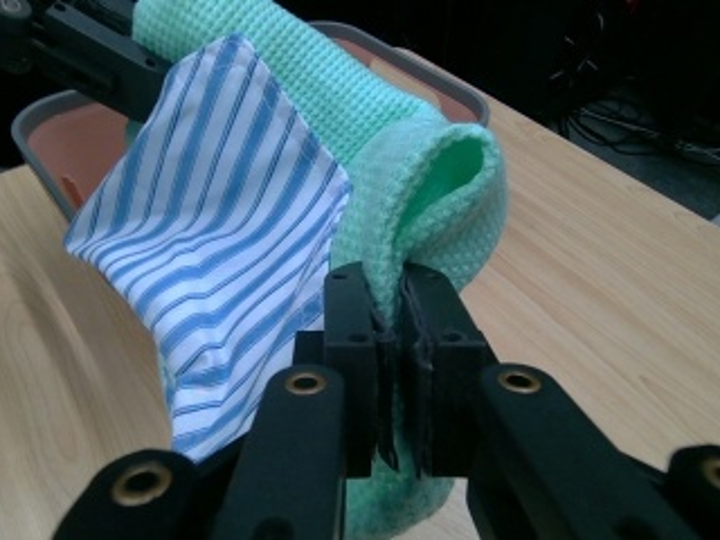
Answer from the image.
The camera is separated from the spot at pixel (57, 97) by 30.7 centimeters.
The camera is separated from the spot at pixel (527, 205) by 41.1 centimeters.
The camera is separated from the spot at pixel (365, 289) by 9.2 centimeters.
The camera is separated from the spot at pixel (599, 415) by 29.0 centimeters.
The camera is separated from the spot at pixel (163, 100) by 13.6 centimeters.
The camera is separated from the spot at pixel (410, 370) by 8.2 centimeters.
